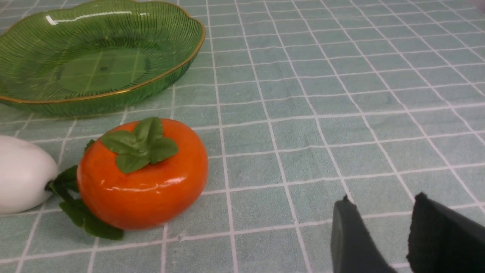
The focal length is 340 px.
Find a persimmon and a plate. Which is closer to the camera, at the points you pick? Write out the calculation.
Persimmon: at (142, 174), depth ≈ 21.0 cm
Plate: at (95, 55), depth ≈ 42.2 cm
Compare the depths: 21.0 < 42.2
Closer: persimmon
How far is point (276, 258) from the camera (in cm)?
22.5
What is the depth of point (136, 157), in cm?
21.4
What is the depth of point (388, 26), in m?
0.457
